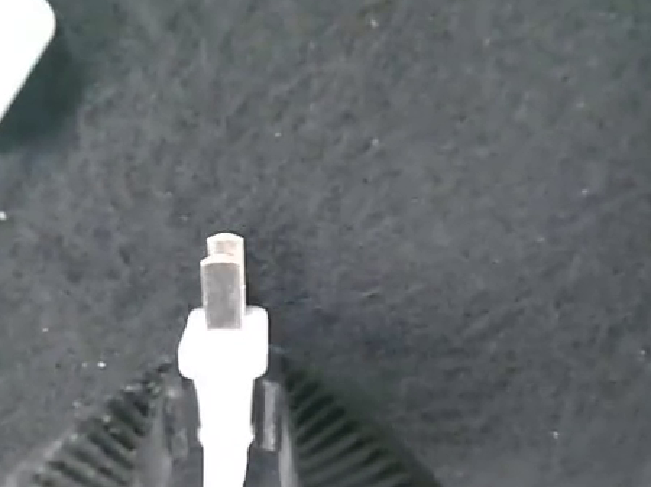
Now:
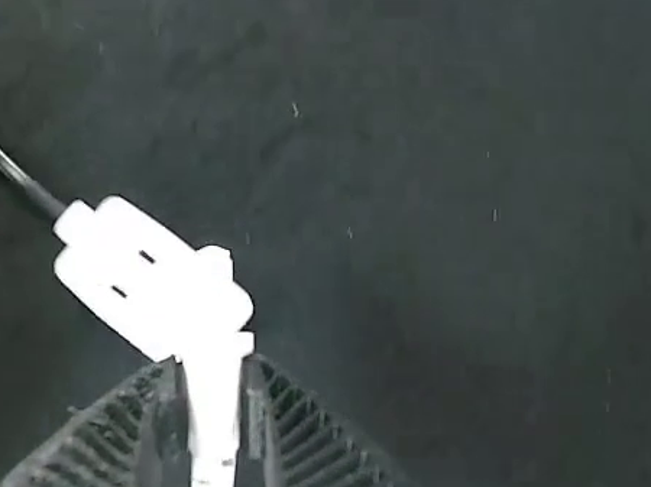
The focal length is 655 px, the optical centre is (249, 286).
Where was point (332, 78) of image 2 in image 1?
out of view
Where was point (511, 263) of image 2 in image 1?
out of view
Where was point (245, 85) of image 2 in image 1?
out of view
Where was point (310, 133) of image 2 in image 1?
out of view
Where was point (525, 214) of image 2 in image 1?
out of view
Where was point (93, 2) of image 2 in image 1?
out of view
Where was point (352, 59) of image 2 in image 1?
out of view
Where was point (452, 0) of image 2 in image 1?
out of view
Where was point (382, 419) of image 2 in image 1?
[317, 256]
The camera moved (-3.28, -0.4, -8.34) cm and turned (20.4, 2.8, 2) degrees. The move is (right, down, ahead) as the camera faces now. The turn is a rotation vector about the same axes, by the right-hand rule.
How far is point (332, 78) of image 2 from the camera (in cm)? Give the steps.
Match in image 1: out of view, so can't triangulate
Depth by eye ≈ 19.2 cm
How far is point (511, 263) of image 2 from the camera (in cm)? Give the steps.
Match in image 1: out of view, so can't triangulate
Depth by eye ≈ 19.7 cm
